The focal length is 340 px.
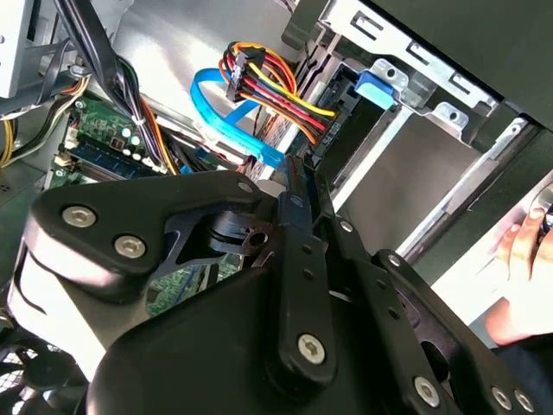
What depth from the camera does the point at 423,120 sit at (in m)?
0.248

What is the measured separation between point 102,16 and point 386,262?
227 millimetres

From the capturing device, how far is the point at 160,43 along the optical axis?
0.281 m

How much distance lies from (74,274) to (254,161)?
0.558 ft

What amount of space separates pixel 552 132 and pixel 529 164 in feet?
0.049

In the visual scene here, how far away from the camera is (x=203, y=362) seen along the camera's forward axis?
62 millimetres

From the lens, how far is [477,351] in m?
0.093

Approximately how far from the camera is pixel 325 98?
16.3 cm

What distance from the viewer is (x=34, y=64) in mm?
210

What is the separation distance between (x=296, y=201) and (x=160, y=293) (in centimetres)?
32.1

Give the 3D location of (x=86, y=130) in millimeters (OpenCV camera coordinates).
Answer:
(-166, -65, 299)

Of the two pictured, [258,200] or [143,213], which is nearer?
[143,213]

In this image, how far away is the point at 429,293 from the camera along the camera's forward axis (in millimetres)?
111

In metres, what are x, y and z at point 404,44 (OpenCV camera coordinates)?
(0.049, -0.060, 0.127)

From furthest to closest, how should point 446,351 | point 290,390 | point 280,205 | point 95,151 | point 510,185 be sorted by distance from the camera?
point 95,151 > point 510,185 > point 280,205 > point 446,351 > point 290,390

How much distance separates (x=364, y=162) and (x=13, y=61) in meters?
0.155

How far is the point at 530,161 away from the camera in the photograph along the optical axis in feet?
0.479

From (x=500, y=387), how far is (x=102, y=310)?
95 millimetres

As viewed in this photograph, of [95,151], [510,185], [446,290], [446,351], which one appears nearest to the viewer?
[446,351]

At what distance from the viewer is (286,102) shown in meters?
0.149

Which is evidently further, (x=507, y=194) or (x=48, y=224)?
(x=507, y=194)

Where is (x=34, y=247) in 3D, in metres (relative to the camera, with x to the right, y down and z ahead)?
(-0.049, 0.009, 0.069)

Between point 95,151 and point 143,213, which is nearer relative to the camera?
point 143,213
